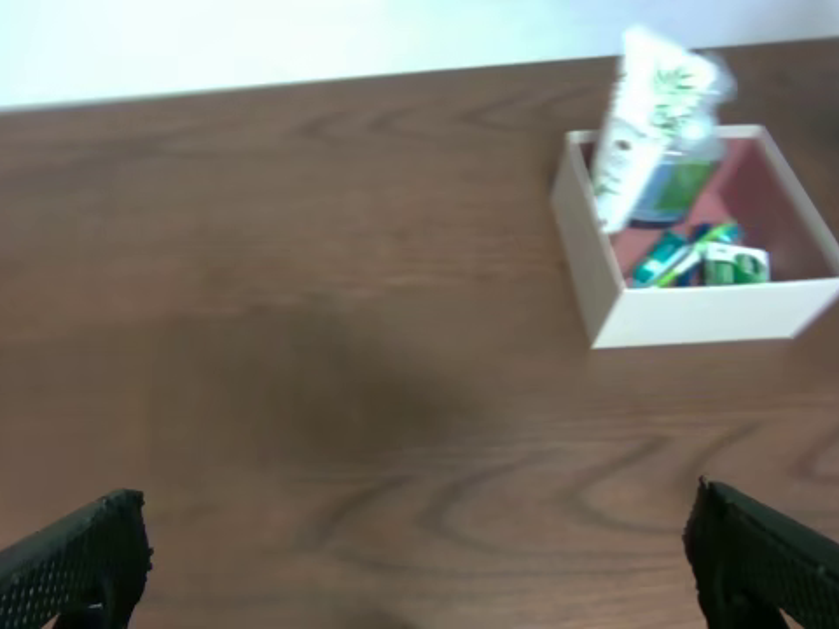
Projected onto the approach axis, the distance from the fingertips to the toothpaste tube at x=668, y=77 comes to 38.7 cm.
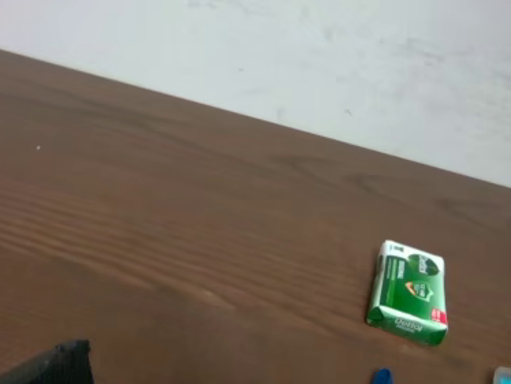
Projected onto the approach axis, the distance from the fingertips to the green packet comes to 19.3 cm.
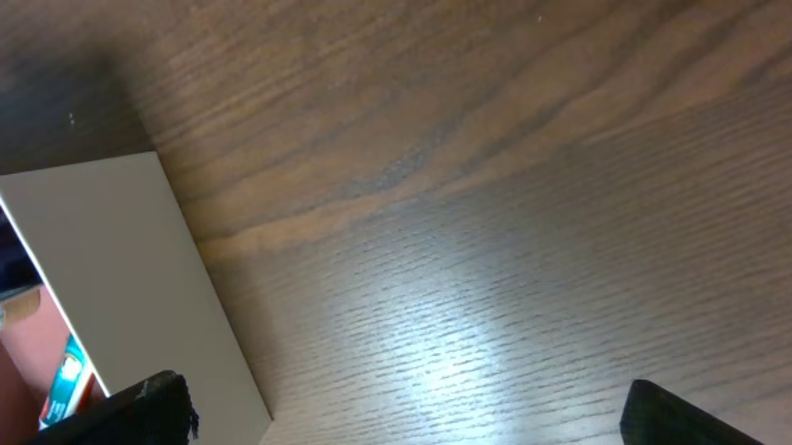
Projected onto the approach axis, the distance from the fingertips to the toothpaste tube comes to 15.9 cm.
